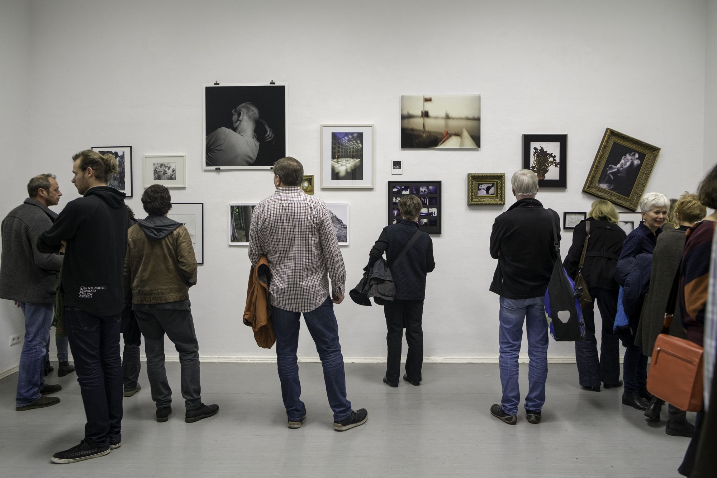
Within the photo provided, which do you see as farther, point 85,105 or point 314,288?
point 85,105

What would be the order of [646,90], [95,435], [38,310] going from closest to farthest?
[95,435]
[38,310]
[646,90]

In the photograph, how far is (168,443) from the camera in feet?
10.4

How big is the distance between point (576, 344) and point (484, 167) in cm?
191

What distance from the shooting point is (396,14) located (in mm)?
4938

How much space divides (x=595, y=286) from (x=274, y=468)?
288 cm

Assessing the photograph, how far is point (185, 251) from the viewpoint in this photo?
138 inches

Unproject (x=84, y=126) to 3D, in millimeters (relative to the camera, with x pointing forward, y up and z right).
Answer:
(5055, 1177, -2861)

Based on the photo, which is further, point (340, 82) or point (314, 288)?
point (340, 82)

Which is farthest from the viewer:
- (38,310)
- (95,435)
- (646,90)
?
(646,90)

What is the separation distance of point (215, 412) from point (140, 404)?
0.69 metres

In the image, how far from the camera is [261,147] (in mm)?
5012

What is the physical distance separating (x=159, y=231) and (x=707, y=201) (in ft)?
10.6

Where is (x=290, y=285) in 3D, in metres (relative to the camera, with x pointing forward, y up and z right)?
(3.20, -0.31, -0.45)

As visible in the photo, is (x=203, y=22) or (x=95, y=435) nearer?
(x=95, y=435)

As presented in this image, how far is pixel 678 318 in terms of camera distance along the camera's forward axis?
3023 mm

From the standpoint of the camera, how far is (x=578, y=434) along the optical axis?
3.31m

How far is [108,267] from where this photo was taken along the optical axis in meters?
2.96

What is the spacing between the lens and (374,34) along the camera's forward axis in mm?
4949

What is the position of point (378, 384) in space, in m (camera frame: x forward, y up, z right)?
(4.33, -1.30, 0.18)

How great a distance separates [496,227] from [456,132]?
5.85 feet

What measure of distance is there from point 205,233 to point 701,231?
4.28 m

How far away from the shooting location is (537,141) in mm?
4934
